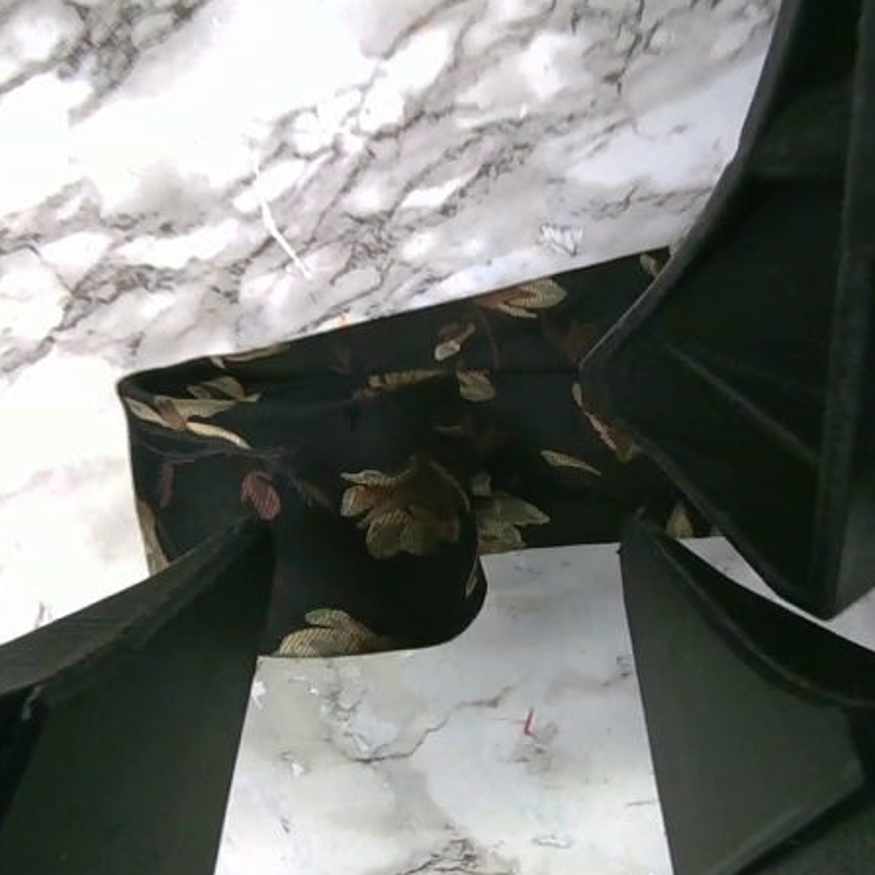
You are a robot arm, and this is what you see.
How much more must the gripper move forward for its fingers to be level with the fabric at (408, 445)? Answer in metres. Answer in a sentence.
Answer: The forward distance from the fingertips along the gripper's pointing direction to the fabric at (408, 445) is 0.017 metres.
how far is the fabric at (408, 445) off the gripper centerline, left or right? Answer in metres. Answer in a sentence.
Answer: To be in line with the fabric at (408, 445), the fingertips should slide 0.008 metres left.
